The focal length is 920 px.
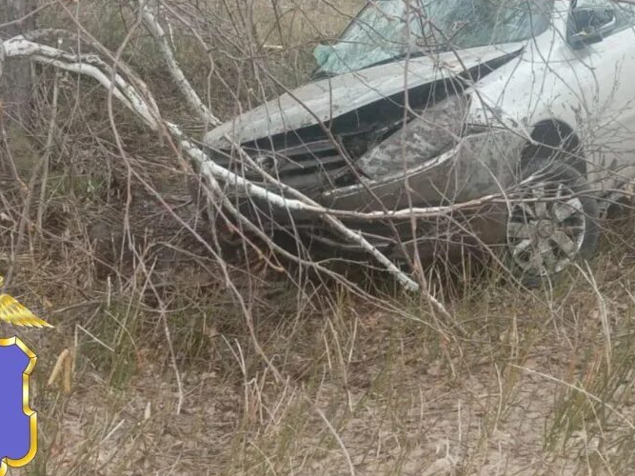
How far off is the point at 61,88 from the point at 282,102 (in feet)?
5.18

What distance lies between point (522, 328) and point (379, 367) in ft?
2.27

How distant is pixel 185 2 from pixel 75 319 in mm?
1525

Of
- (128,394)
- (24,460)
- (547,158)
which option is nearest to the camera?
(24,460)

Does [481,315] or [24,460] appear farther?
[481,315]

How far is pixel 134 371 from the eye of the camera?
13.2 ft

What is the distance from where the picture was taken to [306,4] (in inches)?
244

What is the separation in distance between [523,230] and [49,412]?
239 cm

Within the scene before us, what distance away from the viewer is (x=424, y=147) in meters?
4.27

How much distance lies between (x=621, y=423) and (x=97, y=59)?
93.2 inches

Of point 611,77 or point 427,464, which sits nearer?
point 427,464

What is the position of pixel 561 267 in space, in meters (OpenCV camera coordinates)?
(1.22, 0.15, 4.58)

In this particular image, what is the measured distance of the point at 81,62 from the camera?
3450 mm

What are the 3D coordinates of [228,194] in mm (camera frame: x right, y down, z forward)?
(-389, -191, 4030)

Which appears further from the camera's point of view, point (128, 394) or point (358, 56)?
point (358, 56)

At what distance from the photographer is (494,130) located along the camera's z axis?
421cm

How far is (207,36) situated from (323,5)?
1723 millimetres

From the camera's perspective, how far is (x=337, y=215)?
411 cm

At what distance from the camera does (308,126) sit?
4.44m

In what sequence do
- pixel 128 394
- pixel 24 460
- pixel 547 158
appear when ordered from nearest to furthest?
pixel 24 460, pixel 128 394, pixel 547 158

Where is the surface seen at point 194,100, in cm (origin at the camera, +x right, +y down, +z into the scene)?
(-53, -60, 399)

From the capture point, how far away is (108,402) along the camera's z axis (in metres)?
3.71

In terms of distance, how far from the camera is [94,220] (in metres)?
5.03
